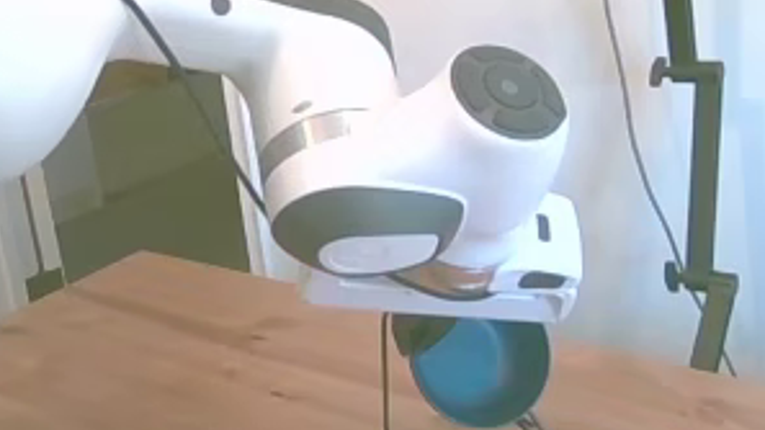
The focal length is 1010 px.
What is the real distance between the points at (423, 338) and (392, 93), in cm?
26.7
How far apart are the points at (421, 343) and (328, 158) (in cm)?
29.8
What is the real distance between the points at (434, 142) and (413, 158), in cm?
1.4
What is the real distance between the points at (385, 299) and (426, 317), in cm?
6.2
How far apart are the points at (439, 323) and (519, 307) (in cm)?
6.9
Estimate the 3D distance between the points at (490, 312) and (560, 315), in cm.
5.0
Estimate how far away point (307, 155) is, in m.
0.568
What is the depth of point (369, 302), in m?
0.739
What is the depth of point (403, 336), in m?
0.796
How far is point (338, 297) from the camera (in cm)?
73.5
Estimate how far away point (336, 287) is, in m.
0.723
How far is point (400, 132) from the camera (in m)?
0.558
